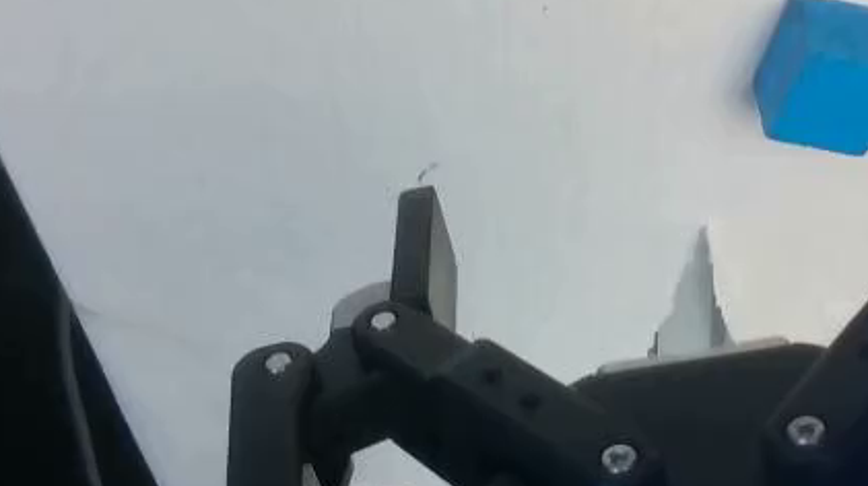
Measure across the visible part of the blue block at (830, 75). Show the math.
Real size: about 6.9 cm
Endpoints: (816, 149), (846, 0)
Size in the image = sqrt((846 - 816)^2 + (149 - 0)^2) = 152 px
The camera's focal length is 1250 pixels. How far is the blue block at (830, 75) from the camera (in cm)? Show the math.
Distance = focal length * real size / size in the image = 1250 * 6.9 / 152 = 56.7 cm
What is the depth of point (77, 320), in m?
0.797
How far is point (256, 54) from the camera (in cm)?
61.2
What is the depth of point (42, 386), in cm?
138.2
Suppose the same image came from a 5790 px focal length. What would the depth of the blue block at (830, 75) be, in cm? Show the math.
Distance = focal length * real size / size in the image = 5790 * 6.9 / 152 = 262.8 cm
